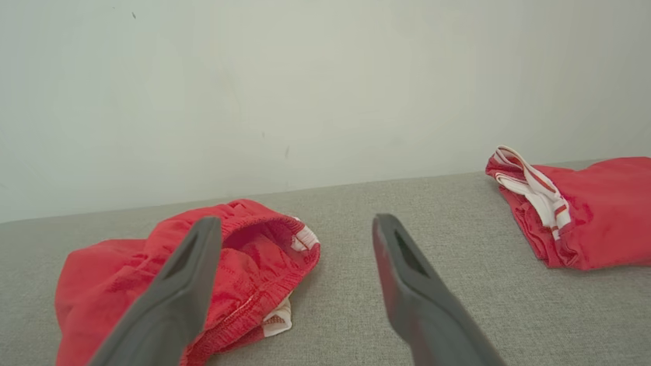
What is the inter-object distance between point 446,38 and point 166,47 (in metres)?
0.410

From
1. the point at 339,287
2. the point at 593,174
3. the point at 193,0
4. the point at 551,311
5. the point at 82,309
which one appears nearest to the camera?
the point at 82,309

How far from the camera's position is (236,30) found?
1.857 feet

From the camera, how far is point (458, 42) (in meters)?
0.551

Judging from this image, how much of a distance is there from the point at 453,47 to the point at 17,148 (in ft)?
2.496

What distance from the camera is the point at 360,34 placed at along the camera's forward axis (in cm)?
55.6

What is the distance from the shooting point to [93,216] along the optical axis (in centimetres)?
50.8

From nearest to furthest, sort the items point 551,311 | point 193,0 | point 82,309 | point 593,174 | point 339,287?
point 82,309
point 551,311
point 339,287
point 593,174
point 193,0

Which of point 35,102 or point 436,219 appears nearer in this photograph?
point 436,219

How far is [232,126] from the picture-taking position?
2.037ft

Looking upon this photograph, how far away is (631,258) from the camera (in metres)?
0.269

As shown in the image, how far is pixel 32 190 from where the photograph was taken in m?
0.700

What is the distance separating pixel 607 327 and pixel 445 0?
449mm

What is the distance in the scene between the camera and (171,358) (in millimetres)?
69

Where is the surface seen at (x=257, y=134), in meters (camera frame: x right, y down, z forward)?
(-0.111, -0.079, 0.624)

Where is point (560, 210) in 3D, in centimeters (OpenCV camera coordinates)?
(17.3, 2.0, 28.3)

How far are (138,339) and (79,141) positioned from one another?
717 millimetres

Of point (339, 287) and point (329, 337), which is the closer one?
point (329, 337)

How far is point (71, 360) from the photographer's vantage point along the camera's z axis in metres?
0.197

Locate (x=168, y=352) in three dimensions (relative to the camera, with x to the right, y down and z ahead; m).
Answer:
(-0.030, 0.032, 0.068)

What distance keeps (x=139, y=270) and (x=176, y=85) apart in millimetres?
449

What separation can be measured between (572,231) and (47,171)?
31.78 inches

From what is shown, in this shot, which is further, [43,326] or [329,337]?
[43,326]
